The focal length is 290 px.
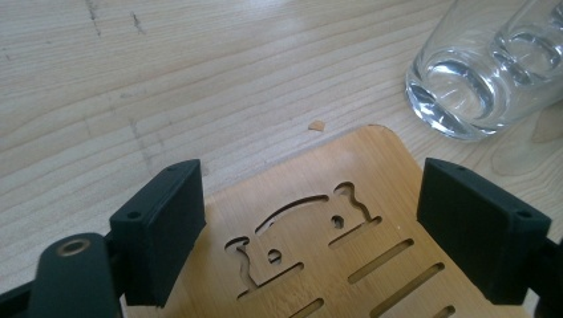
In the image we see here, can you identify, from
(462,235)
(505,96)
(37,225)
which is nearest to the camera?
(462,235)

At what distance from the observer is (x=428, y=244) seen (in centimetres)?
12.8

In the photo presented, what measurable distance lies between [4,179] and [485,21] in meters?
0.27

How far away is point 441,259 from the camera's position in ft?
0.41

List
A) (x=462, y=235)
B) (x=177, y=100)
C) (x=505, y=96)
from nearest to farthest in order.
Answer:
(x=462, y=235) → (x=177, y=100) → (x=505, y=96)

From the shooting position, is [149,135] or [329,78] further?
[329,78]

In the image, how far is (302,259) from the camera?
0.389 feet

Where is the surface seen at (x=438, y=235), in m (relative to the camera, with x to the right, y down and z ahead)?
(0.049, 0.024, 0.089)

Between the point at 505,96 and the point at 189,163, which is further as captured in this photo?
the point at 505,96

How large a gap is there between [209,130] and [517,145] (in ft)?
0.60

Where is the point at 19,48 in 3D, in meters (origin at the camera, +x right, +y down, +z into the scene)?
(-0.133, -0.056, 0.145)

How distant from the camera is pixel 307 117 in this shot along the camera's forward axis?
0.16 metres

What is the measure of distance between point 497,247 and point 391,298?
63 millimetres

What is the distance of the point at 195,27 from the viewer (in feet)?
0.56

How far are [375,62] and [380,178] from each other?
85 mm

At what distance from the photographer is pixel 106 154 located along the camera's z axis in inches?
5.12

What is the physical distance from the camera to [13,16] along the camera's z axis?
0.500ft

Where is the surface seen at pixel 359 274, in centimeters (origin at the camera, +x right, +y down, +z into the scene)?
(3.2, 4.9, 12.1)

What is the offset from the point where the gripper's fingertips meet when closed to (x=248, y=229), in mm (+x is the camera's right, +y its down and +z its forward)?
(-24, 22, 7)

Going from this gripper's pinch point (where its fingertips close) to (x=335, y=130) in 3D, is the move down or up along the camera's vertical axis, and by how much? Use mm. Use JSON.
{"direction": "up", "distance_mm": 23}

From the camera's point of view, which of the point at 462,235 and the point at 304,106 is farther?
the point at 304,106

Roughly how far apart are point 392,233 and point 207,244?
0.263ft

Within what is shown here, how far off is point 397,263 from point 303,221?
0.04 meters

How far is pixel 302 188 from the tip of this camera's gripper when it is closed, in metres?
0.02

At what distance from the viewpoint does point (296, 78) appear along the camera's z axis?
6.58 inches

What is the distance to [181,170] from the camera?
0.286 ft

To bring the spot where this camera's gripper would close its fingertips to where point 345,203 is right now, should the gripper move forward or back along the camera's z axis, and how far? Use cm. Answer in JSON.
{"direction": "forward", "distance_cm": 1.8}
